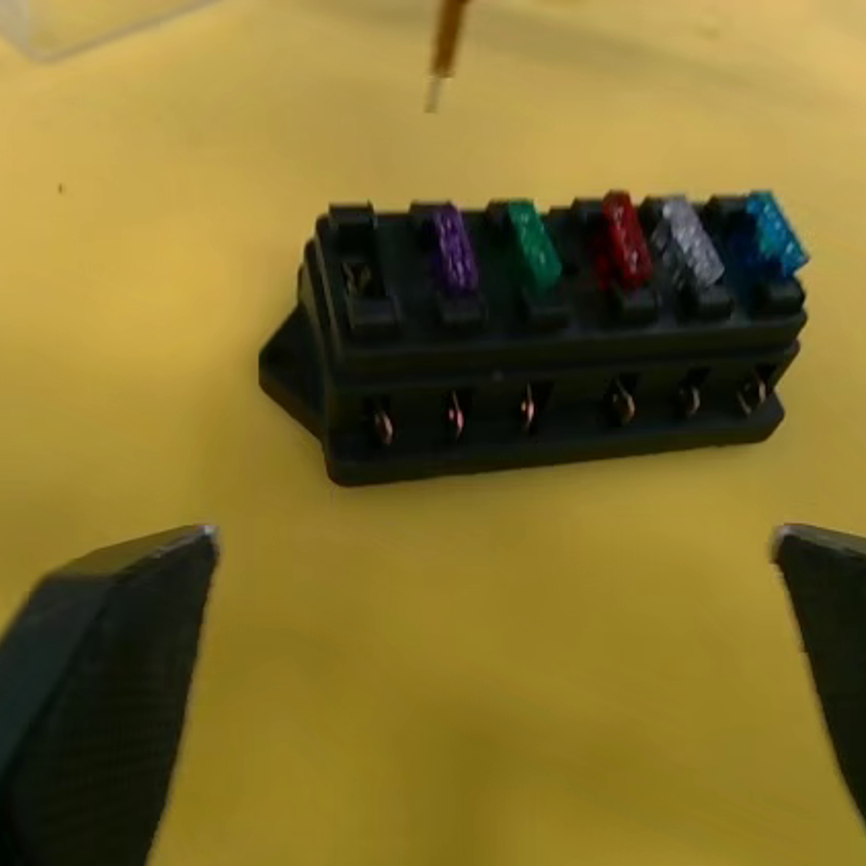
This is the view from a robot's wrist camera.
Q: Is the black fuse box near (571,358) too wide for a 70 millimetres grip? Answer in JSON.
A: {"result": false}
Q: Should the black fuse box near (571,358) be moved right or left so that it lands in the horizontal middle of the photo? Answer in JSON.
A: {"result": "left"}
Q: In camera terms, the target is the black fuse box near (571,358): what left/right, up/down and forward/back move should the tiny purple fuse near (456,265) make to get there? Answer in mm. Count right and up and forward as positive. Answer in JSON.
A: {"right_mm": 21, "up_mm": -15, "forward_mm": 6}
